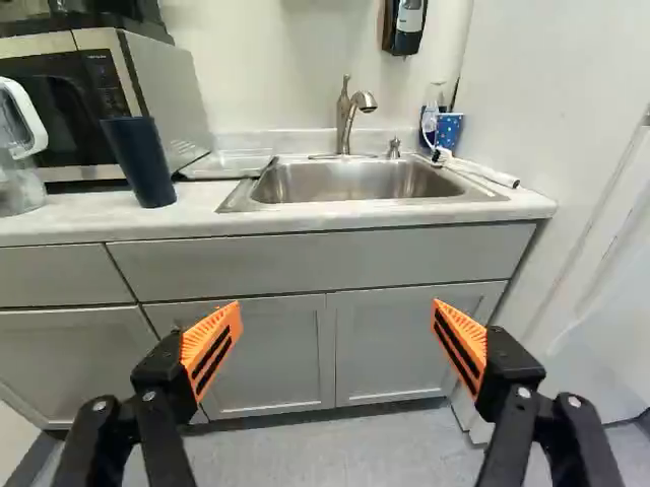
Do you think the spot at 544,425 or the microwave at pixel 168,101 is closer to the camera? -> the spot at 544,425
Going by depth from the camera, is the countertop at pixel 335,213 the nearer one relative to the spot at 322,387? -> yep
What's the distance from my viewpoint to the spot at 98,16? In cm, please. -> 46.4 cm
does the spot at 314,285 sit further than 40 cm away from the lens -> yep
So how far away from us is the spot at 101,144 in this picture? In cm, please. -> 54.6 cm
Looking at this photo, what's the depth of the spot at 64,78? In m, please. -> 0.474 m
